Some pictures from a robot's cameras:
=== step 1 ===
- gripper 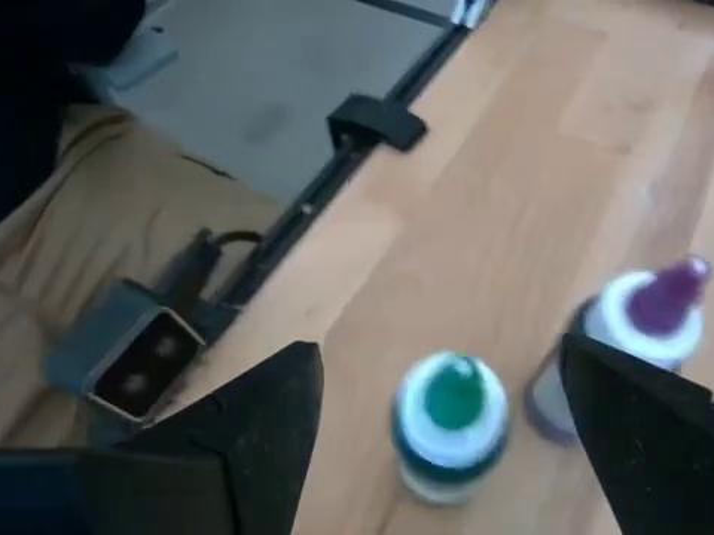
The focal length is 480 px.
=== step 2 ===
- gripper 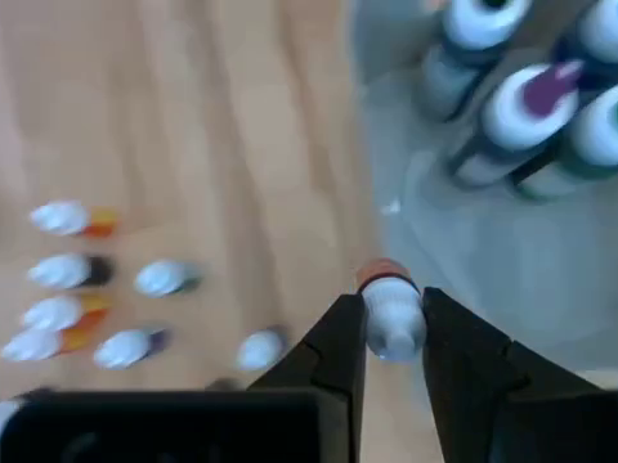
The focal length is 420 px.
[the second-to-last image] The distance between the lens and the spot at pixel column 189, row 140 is 52.6 inches.
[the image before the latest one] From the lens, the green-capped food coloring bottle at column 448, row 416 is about 4.3 inches away.
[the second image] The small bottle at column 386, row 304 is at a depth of 3.7 inches.
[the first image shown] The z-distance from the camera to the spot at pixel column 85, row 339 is 7.4 inches.
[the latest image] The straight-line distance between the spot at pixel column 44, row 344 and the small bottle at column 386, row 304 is 8.4 inches.
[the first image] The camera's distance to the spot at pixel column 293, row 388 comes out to 3.3 inches.
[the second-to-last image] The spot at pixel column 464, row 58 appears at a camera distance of 12.6 inches.
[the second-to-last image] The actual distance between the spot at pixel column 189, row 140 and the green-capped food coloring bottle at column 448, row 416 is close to 53.8 inches.
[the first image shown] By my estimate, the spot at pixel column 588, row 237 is 9.5 inches from the camera.
